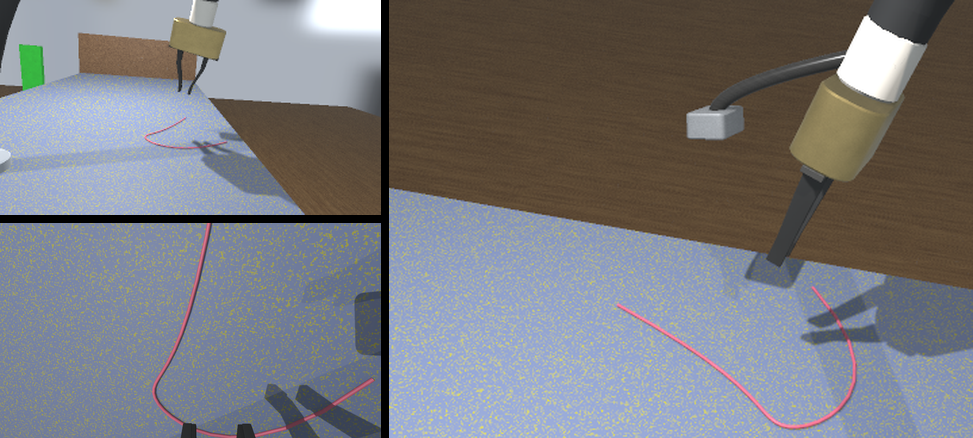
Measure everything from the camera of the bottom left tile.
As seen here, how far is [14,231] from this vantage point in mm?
251

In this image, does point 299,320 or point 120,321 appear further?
point 120,321

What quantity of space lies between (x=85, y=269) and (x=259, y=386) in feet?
0.734

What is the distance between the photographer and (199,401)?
250mm

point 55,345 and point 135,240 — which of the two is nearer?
point 135,240

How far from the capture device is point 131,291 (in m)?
0.237

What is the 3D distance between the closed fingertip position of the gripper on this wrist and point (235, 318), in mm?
126

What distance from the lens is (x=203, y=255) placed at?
0.683 ft

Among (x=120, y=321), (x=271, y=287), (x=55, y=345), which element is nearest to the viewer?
(x=271, y=287)

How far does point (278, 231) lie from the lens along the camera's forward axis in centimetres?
19.2

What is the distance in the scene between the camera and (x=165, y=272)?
22.3 centimetres

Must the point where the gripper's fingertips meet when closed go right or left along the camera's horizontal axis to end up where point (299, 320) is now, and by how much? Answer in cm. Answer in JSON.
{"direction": "right", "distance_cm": 8.7}

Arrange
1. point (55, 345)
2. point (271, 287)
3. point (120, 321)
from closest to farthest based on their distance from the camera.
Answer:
point (271, 287), point (120, 321), point (55, 345)

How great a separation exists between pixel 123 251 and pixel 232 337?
0.142 meters

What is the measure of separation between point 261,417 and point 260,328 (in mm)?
97

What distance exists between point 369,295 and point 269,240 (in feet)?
0.316

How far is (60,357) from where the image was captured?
27.9 centimetres

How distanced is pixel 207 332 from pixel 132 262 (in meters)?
0.106

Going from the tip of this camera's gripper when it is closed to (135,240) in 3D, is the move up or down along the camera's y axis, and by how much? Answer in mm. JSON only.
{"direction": "up", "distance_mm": 143}

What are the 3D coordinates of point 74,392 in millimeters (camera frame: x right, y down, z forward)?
(-149, 80, 288)

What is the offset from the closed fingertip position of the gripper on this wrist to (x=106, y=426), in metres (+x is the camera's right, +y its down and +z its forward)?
(-0.122, 0.072, 0.175)

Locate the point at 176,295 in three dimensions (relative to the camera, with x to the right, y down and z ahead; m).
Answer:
(-0.014, -0.035, 0.226)

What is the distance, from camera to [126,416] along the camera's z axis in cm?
27.8

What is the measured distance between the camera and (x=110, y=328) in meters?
0.253

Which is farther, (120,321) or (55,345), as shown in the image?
(55,345)

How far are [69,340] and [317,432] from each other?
294 mm

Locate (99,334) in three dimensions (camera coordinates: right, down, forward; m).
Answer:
(-0.104, 0.004, 0.258)
